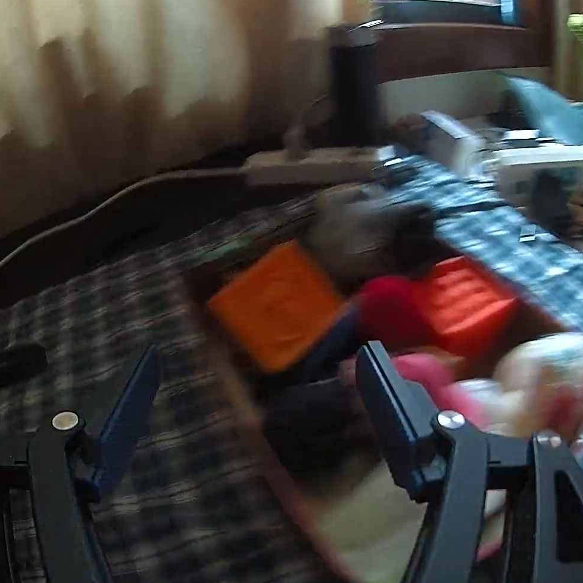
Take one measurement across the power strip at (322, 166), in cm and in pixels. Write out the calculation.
Real size ≈ 17.9 cm
Edges: (242, 168), (382, 165)
Size in the image = sqrt((382 - 242)^2 + (168 - 165)^2) = 140 px
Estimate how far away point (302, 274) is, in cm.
20.1
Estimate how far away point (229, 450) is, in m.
0.20
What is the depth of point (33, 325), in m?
0.33
